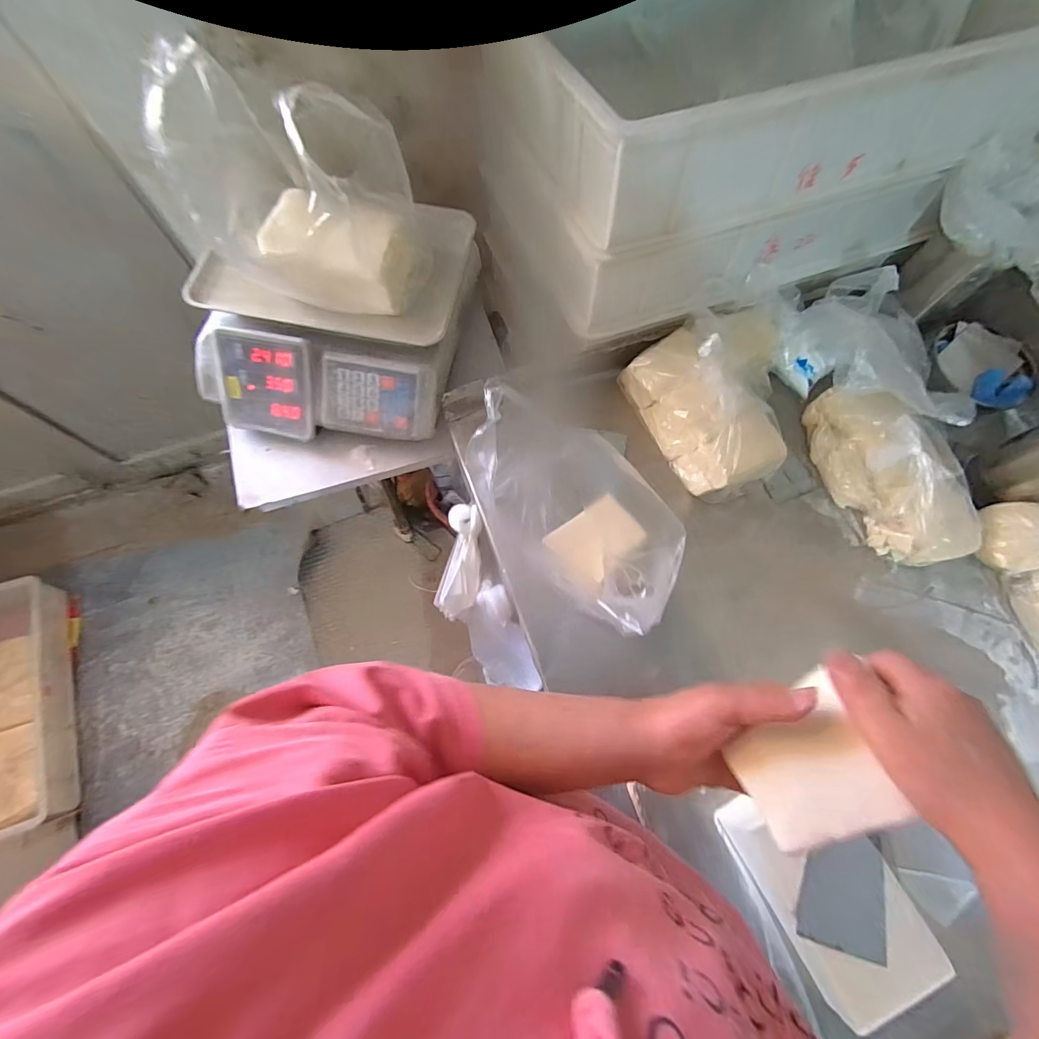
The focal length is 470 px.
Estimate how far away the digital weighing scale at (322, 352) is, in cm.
63.5
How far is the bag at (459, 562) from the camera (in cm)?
64.1
